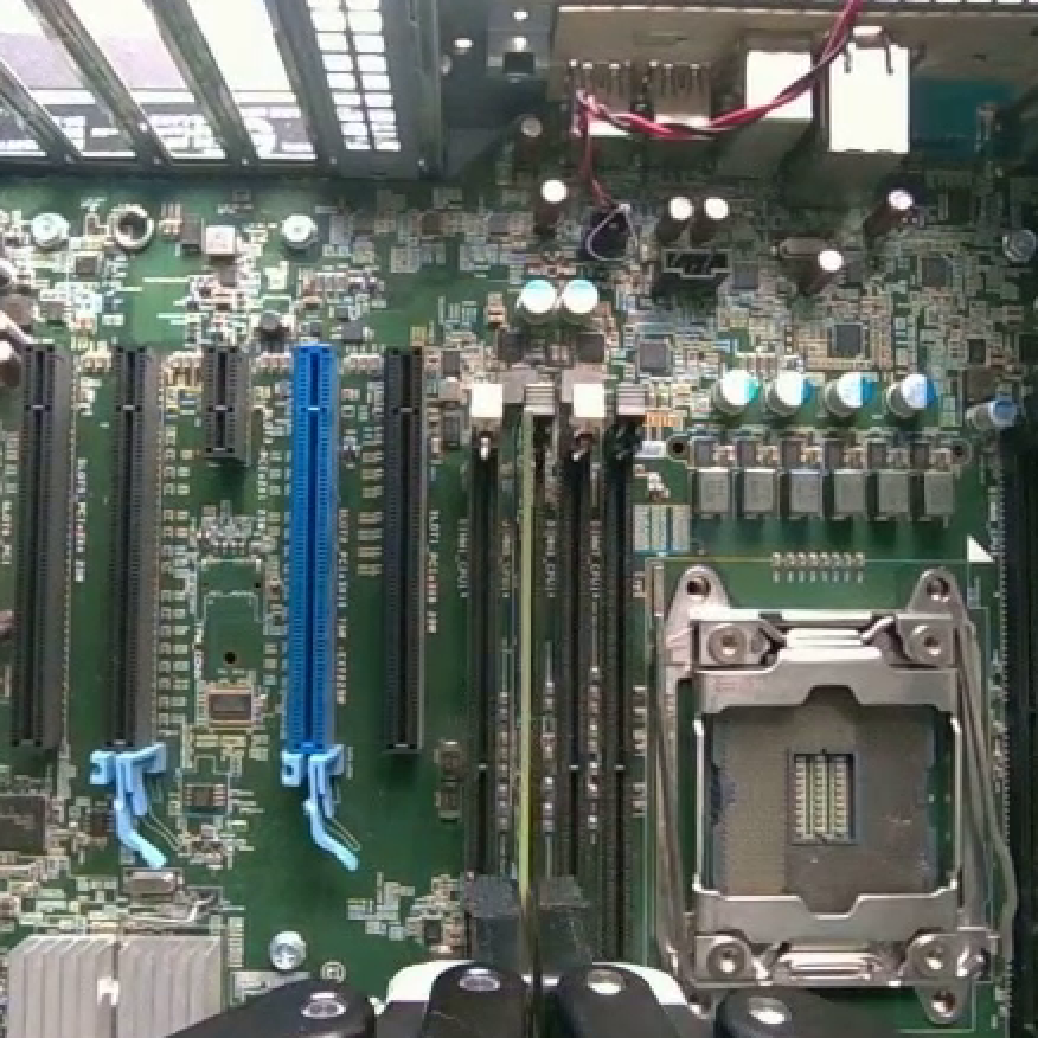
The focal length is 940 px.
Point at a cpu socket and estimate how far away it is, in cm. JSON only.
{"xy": [823, 790], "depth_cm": 21.2}
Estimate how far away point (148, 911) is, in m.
0.21
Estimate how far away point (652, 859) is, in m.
0.21
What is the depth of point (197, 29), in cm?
16.5
